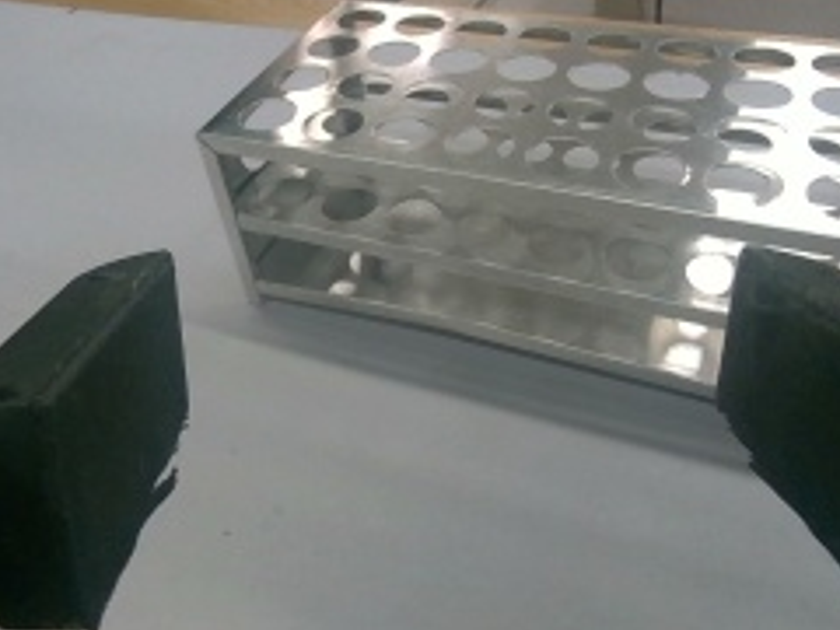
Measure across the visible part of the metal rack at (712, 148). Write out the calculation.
Actual size ≈ 11.6 cm
Edge pixels: (655, 382), (685, 30)
Size in pixels = √((685 − 655)² + (382 − 30)²) = 353 px
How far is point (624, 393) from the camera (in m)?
0.238
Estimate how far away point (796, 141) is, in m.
0.203
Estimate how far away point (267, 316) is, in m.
0.279
